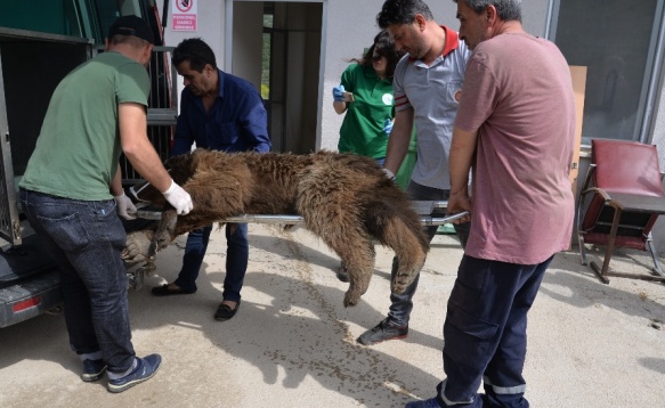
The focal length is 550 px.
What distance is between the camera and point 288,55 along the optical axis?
10.3 meters

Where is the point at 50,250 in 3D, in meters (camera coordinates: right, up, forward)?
(-1.52, -0.25, 2.96)

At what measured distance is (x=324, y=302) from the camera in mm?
4442

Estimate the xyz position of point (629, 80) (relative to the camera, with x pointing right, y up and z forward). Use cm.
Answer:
(331, 138, 617)

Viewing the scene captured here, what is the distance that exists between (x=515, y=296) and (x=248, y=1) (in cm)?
581

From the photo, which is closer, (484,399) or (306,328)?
(484,399)

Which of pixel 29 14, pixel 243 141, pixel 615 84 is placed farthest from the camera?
pixel 615 84

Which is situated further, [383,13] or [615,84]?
[615,84]

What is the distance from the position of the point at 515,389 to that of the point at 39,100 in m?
3.93

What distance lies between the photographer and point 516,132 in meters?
2.42

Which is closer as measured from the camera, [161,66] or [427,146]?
[427,146]

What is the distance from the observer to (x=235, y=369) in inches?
134

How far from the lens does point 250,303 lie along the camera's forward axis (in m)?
4.35

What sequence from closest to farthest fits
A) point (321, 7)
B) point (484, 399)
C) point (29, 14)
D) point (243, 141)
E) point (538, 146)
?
point (538, 146) < point (484, 399) < point (243, 141) < point (29, 14) < point (321, 7)

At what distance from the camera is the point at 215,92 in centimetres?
378

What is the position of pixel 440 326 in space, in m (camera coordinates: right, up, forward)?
(0.81, -0.91, 4.12)

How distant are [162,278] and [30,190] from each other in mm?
2035

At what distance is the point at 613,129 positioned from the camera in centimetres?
631

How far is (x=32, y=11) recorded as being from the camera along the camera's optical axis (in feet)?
15.3

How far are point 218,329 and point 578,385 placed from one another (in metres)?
2.39

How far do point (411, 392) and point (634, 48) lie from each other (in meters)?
4.90

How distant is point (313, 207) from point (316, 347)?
46.7 inches

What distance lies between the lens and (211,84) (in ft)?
12.1
